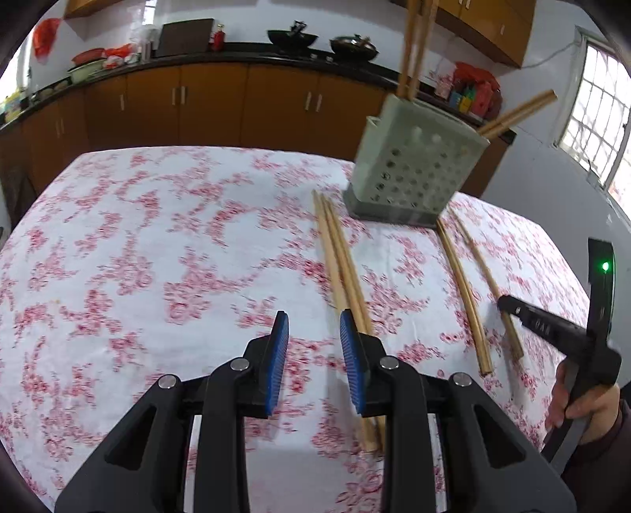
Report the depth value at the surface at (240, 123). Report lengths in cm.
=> about 118.0 cm
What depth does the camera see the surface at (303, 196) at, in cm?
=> about 28.1 cm
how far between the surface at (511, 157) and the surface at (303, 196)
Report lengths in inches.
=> about 79.8 in
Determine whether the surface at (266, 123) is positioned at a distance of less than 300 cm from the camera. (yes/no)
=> yes
